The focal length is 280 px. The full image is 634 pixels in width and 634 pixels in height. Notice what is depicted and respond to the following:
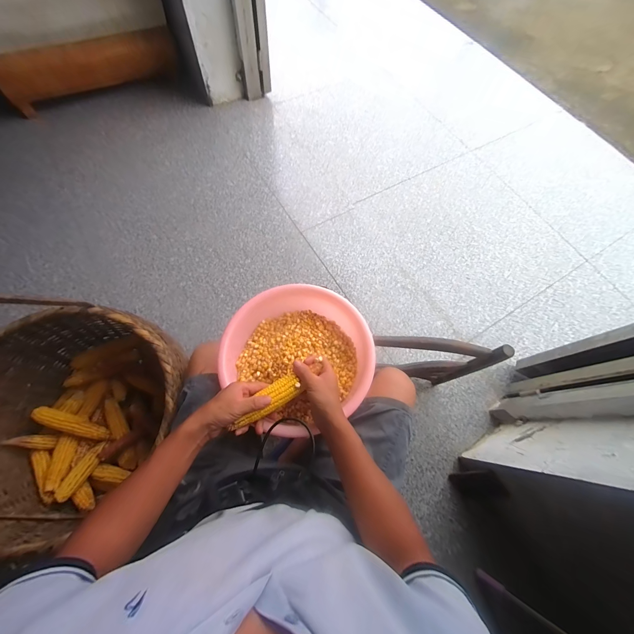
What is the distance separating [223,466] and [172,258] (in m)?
0.922

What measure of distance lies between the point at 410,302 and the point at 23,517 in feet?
3.696

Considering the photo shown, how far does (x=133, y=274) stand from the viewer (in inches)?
43.92

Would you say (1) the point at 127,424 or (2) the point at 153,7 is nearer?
(1) the point at 127,424

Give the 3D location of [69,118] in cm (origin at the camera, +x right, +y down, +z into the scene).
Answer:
(-119.3, -95.6, 137.3)

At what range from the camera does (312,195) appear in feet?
4.304

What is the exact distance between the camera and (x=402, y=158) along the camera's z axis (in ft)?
4.719

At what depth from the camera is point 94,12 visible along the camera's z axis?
1.140m

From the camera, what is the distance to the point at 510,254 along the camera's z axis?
124.0 cm

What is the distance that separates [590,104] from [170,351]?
2758 millimetres

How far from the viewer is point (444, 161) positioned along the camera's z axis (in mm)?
1441

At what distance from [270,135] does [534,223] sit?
134.0cm

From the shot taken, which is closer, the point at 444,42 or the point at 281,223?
the point at 281,223

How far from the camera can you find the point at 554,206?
1.337 metres

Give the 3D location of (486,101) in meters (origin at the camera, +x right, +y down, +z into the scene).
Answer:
(0.963, -1.224, 1.614)

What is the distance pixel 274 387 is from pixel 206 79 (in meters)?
1.609

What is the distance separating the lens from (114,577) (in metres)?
0.258

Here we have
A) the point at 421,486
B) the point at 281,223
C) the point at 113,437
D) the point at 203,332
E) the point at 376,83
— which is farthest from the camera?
the point at 376,83

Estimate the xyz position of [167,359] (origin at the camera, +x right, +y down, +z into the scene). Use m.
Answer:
(-0.343, 0.097, 0.651)

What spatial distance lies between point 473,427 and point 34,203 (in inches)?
75.89

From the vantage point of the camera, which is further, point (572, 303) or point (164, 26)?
point (164, 26)

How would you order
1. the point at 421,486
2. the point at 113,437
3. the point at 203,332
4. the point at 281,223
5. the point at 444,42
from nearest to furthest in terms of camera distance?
1. the point at 113,437
2. the point at 421,486
3. the point at 203,332
4. the point at 281,223
5. the point at 444,42

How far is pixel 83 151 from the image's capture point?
1320 mm
